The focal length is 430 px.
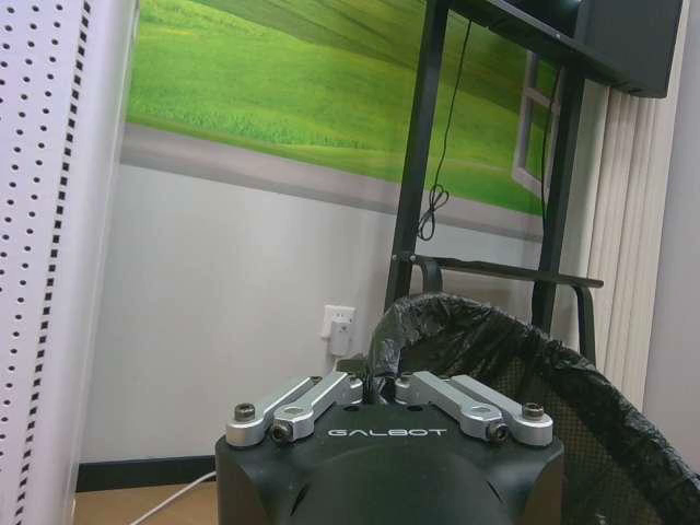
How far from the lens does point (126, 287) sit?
2.964 feet

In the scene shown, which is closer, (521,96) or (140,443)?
(140,443)

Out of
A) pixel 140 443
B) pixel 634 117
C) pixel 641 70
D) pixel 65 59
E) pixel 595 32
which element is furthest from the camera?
pixel 634 117

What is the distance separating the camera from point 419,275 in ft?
3.936

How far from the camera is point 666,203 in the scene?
4.718ft

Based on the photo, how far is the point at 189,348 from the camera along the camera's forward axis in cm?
96.6

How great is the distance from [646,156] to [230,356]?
4.568ft

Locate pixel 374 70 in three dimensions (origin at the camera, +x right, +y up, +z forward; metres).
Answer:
(0.058, 0.515, 1.104)

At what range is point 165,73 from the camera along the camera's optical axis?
2.966 ft

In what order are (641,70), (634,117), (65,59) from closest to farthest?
(65,59) → (641,70) → (634,117)

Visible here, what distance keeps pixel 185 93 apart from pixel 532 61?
103.5 cm

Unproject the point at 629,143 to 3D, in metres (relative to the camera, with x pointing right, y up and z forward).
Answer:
(0.863, 0.394, 1.328)

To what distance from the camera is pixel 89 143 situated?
420 mm

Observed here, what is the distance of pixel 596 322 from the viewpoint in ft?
4.240

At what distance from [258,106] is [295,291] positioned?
0.443m

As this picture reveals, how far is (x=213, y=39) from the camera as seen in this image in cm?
93.9

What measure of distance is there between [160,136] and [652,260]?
1498 mm

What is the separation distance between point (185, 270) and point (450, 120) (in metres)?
0.816

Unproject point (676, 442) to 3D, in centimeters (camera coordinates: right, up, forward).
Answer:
(101.9, -54.1, 134.5)

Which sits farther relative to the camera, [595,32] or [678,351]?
[678,351]

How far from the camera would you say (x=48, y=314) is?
0.411 metres

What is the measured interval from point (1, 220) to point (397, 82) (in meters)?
0.978

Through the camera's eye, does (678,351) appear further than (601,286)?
Yes
